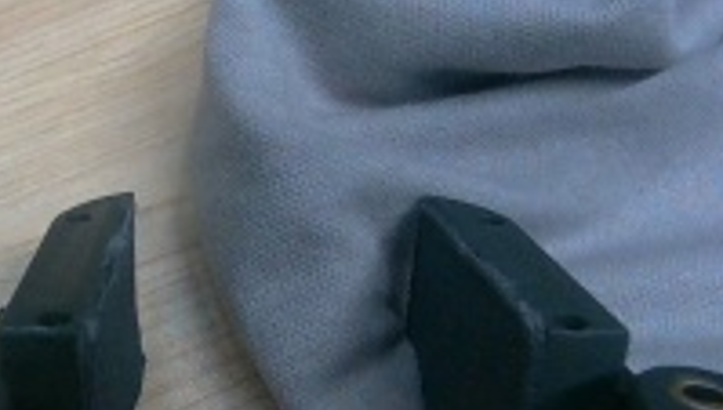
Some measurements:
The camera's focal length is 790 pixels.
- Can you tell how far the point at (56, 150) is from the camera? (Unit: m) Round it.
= 0.12
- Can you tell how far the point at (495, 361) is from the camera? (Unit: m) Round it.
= 0.08
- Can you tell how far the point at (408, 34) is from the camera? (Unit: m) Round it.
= 0.11
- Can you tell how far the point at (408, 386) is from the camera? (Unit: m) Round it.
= 0.09
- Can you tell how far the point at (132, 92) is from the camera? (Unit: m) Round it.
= 0.13
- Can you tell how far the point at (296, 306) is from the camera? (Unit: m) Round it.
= 0.09
